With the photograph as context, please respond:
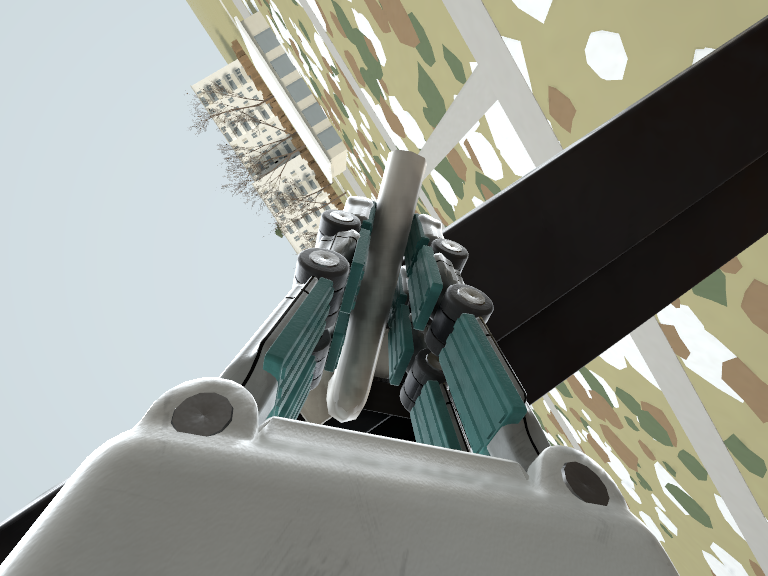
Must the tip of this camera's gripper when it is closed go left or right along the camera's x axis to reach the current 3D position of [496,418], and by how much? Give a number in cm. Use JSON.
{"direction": "right", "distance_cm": 2.5}

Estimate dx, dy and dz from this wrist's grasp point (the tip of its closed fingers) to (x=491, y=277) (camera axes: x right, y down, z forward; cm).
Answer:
(6.8, 0.1, 6.0)

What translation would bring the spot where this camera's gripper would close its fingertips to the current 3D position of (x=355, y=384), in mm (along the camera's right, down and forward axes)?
(-11, 49, -2)

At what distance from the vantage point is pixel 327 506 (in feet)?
0.135

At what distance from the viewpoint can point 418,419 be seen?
0.362 feet

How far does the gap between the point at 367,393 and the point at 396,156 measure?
106 mm

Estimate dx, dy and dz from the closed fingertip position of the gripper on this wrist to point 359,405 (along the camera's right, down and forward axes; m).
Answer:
(-0.010, 0.060, 0.002)

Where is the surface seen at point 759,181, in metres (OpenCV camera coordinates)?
(0.298, -0.084, 0.267)

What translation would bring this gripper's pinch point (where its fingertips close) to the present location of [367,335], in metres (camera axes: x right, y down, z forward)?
(-0.006, 0.028, -0.003)

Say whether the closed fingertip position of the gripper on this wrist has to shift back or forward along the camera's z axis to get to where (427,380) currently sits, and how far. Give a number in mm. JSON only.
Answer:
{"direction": "back", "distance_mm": 38}

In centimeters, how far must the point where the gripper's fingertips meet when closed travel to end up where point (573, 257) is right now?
14.0

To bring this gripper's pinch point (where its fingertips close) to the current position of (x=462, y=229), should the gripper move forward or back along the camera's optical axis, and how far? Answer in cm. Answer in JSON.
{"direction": "forward", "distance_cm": 5.6}

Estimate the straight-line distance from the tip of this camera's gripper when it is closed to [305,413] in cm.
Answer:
9.9

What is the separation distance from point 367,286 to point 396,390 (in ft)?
0.241

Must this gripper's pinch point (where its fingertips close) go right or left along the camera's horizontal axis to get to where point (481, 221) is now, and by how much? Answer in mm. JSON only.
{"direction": "right", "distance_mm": 61}

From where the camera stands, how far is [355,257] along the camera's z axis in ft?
0.336

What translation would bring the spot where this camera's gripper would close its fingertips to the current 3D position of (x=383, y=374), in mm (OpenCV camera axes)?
(1, 58, 47)

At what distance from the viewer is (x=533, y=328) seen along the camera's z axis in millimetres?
249

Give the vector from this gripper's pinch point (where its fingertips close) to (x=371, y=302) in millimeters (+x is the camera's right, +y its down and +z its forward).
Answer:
(-4, 14, -3)
